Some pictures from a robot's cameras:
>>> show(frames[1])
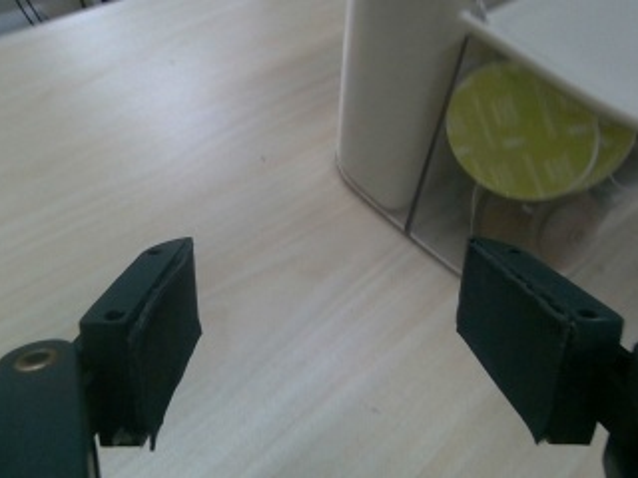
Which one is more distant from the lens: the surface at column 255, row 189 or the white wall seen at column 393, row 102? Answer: It would be the surface at column 255, row 189.
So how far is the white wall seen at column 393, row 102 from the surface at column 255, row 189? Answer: My estimate is 0.101 metres.
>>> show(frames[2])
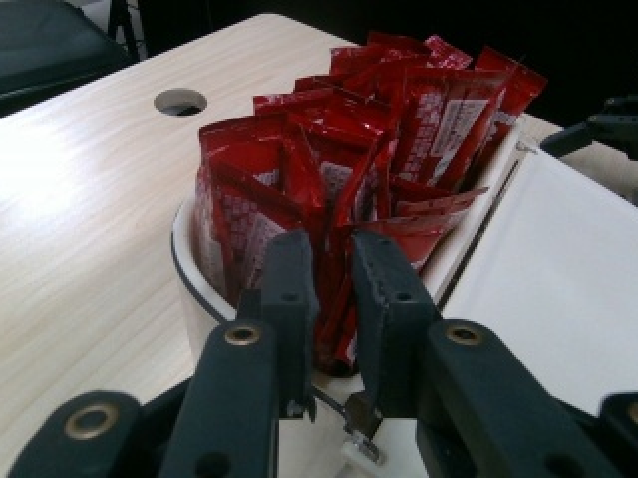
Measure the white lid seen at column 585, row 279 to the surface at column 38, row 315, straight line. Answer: About 0.267 metres, straight-line.
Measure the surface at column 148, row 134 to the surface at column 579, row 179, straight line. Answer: Estimated: 0.315 metres.
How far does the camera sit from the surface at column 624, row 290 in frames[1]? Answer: Maybe 0.234 metres.
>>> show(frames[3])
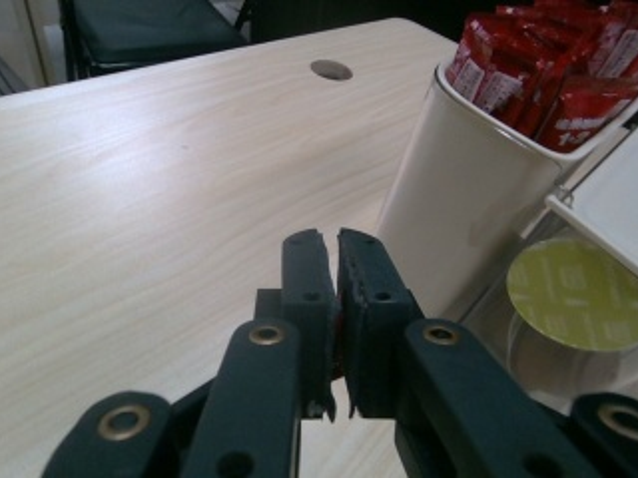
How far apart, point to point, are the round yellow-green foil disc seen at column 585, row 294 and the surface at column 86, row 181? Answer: Roughly 0.295 metres in a straight line.
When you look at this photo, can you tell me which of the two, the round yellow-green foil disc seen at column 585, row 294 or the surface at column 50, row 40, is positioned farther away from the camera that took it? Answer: The surface at column 50, row 40 is the more distant one.
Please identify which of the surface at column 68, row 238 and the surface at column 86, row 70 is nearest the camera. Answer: The closer one is the surface at column 68, row 238.
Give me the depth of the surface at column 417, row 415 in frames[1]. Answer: It's about 0.188 metres away.
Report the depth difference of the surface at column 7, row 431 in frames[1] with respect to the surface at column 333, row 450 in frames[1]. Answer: Around -0.127 metres, I think.
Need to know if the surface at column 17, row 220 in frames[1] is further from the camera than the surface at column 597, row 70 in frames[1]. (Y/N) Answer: Y
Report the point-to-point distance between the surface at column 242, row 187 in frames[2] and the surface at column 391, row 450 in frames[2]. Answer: Best guess: 0.074 metres.
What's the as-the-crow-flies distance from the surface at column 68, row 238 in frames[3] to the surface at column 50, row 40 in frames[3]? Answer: Just about 1.415 metres.
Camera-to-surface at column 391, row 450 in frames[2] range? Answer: It's roughly 0.101 metres from the lens.
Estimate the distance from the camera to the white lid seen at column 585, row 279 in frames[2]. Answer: 0.161 metres or so.
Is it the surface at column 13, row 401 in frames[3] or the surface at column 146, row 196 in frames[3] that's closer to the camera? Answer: I'd say the surface at column 13, row 401 in frames[3].
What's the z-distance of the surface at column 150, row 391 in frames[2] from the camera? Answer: 0.218 metres.
